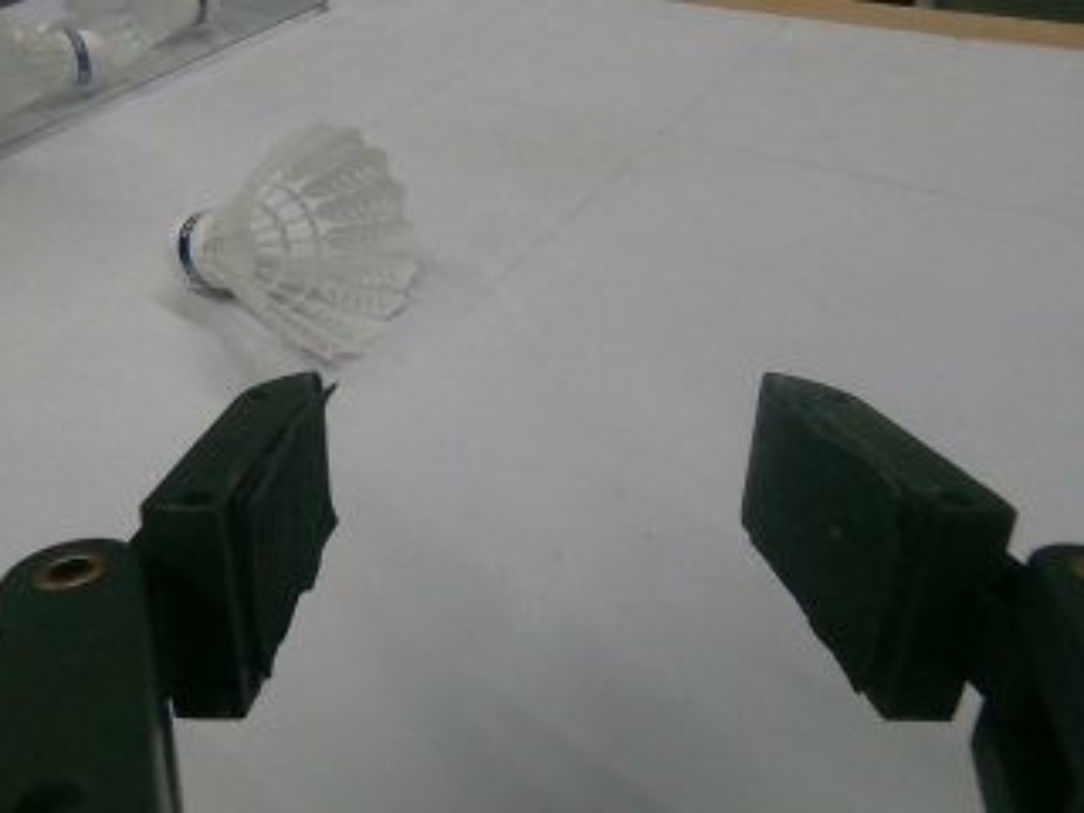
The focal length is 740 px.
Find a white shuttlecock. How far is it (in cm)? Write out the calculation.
Location: (248, 245)
Edges: (252, 177), (378, 337)
Size in pixels = sqrt((378 - 252)^2 + (337 - 177)^2) = 204 px
True size: about 5.7 cm
Distance from the camera = focal length * true size / size in pixels = 740 * 5.7 / 204 = 20.7 cm
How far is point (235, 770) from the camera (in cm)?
13.7
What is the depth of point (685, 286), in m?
0.23
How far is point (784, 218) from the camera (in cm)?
24.8
